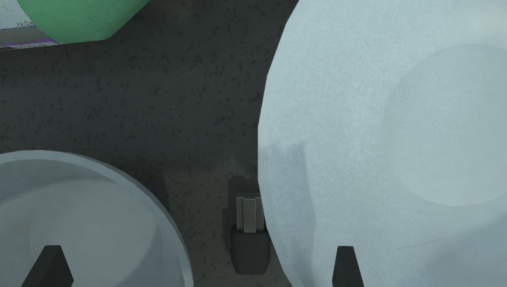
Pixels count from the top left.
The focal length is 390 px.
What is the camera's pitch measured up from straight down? 11°
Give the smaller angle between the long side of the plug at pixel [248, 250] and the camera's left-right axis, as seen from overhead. 90°
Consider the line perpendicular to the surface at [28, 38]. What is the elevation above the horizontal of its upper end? 17°
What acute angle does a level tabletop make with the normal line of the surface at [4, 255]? 32°
